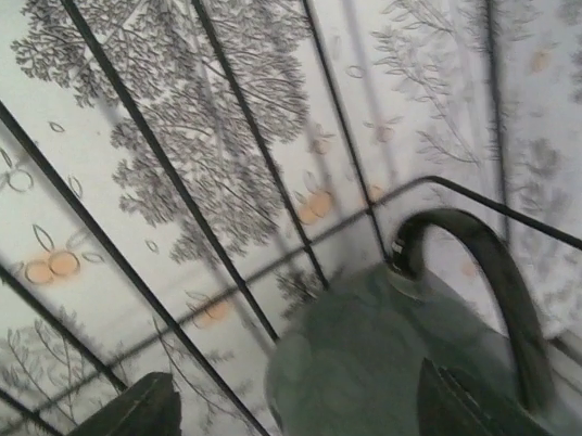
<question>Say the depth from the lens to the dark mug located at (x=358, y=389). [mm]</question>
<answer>141 mm</answer>
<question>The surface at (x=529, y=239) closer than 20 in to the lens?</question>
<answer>Yes</answer>
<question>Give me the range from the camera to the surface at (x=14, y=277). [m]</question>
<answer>0.150 m</answer>
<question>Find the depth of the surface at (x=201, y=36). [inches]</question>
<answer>5.6 in</answer>
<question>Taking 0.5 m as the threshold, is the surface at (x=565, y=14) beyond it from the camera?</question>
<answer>No</answer>
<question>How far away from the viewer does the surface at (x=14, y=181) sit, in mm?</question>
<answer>138 mm</answer>
